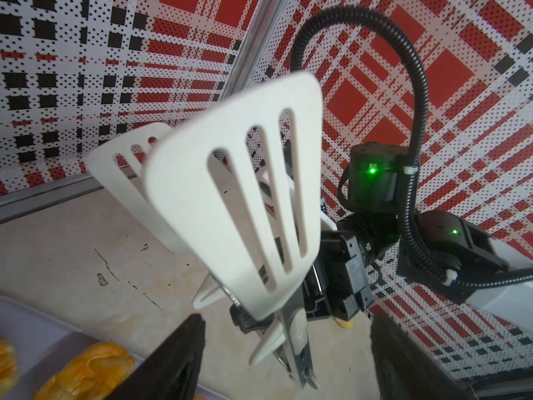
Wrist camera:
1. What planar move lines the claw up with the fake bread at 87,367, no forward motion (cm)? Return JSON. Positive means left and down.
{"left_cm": 23.1, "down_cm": 19.4}
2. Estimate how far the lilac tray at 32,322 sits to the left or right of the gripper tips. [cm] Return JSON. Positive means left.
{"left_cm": 32.1}
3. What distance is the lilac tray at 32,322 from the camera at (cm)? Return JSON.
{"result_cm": 28.4}
